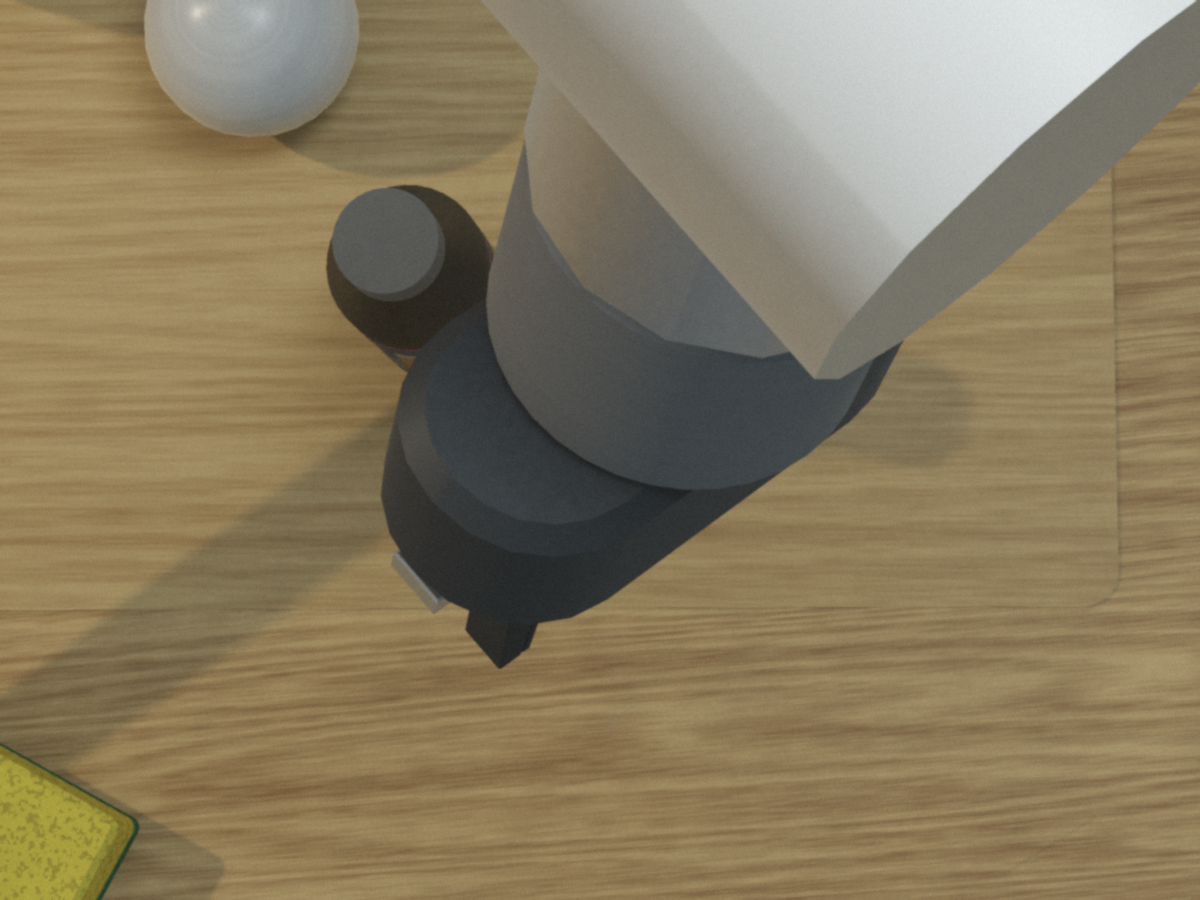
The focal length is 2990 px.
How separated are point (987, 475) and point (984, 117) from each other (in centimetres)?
54.1

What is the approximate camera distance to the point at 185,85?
91.3 centimetres

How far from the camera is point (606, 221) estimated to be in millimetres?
473

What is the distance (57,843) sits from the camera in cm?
91.3

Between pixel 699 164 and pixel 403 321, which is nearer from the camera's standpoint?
pixel 699 164

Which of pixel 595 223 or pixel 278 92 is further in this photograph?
pixel 278 92

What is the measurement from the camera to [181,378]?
0.956 m

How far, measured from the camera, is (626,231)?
472mm

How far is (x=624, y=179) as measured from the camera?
461mm

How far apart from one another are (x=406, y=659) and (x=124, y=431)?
0.117 m

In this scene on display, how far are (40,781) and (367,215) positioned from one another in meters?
0.215

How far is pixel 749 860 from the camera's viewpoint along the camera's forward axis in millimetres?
921

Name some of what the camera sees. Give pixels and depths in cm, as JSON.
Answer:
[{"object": "bottle", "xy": [406, 266], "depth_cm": 83.2}]

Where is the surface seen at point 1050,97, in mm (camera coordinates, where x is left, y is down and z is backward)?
(-59, -46, -392)

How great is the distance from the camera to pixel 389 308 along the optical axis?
0.851 meters

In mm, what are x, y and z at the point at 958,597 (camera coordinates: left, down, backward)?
(-111, 46, -924)

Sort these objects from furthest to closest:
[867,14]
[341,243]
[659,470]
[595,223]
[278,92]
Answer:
[278,92] > [341,243] > [659,470] > [595,223] > [867,14]

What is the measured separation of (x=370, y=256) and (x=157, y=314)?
0.148 m
